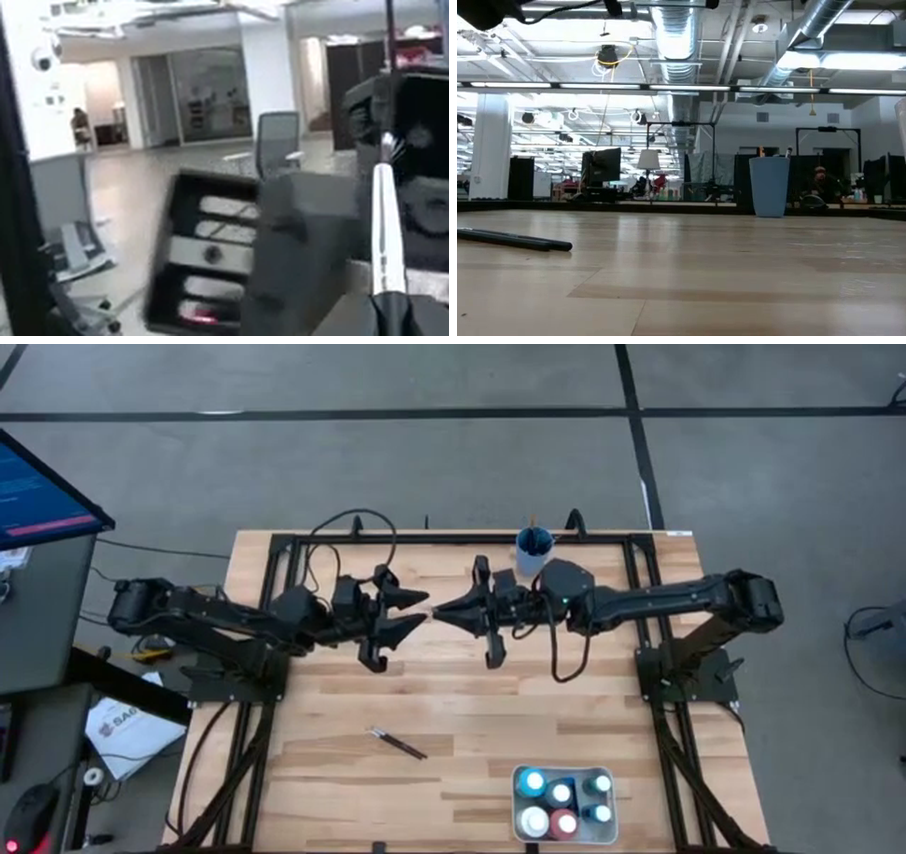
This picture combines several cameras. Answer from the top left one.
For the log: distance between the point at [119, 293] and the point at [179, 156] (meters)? 2.038 meters
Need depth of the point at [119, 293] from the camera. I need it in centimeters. 365.0 centimeters
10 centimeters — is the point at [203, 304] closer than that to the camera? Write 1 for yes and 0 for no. 0
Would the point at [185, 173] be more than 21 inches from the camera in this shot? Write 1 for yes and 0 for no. 0
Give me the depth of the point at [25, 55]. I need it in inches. 159.6 inches
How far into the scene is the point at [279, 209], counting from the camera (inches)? 7.3 inches
